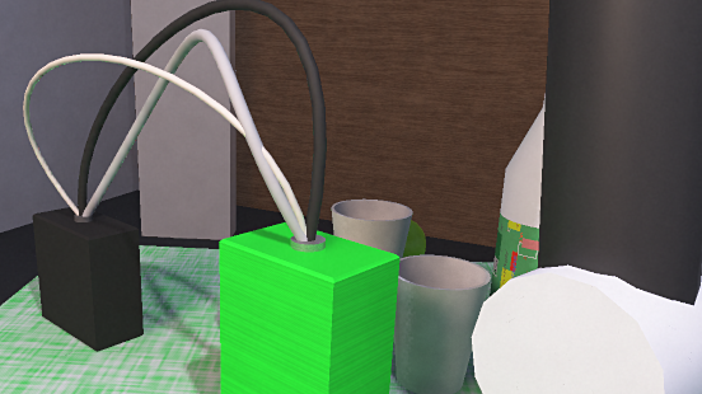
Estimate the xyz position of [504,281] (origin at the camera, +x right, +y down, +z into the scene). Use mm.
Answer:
(124, 70, 547)

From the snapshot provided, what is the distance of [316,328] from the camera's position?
1.270 ft

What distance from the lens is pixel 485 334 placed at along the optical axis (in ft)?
1.13

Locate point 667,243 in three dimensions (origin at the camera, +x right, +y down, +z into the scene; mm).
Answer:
(142, 21, 307)

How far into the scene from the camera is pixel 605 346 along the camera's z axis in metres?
0.30

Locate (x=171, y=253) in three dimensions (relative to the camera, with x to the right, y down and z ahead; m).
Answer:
(-0.237, 0.075, 0.855)

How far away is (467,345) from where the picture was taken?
54.5cm

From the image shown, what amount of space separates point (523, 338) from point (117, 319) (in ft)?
1.33

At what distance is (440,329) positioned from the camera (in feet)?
1.73

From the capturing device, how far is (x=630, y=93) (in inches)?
11.72

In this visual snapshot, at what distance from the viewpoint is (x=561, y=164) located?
323 mm

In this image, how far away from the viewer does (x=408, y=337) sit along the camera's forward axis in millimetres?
542

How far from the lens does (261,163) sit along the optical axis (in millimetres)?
404
